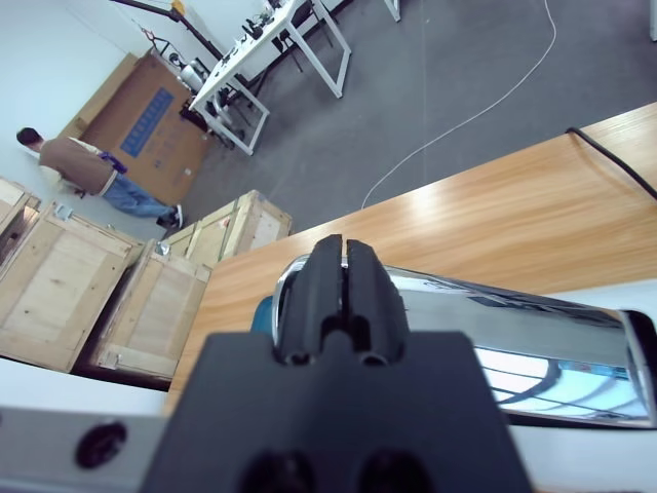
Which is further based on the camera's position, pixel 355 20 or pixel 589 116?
pixel 355 20

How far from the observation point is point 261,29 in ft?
8.739

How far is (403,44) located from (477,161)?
1613 mm

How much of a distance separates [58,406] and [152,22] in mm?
5531

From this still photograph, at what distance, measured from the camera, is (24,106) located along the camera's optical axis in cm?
349.5

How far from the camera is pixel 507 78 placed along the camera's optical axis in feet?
5.241

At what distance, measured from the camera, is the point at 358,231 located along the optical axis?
596 mm

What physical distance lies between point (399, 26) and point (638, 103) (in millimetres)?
2199

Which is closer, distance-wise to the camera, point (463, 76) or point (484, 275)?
point (484, 275)

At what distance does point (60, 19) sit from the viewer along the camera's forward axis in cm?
386.6

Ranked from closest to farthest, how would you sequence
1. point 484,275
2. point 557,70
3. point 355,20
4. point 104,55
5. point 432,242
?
point 484,275 < point 432,242 < point 557,70 < point 355,20 < point 104,55

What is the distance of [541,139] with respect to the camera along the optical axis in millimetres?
1319

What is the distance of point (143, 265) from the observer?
116.8cm

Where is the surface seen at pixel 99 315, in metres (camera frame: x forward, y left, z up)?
(1.089, 0.857, -0.197)

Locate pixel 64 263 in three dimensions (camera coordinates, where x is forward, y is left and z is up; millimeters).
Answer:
(953, 865, -8)

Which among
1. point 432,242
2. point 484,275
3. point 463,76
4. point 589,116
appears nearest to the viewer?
point 484,275

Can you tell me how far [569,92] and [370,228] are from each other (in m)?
1.405

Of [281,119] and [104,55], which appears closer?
[281,119]

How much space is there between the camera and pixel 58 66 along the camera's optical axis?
12.525 ft

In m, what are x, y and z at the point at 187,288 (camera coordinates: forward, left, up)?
(1.296, 0.636, -0.115)

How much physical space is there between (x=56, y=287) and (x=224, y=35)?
185.93 inches

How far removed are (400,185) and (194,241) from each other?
130.7 centimetres

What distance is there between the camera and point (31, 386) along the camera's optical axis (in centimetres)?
65.7
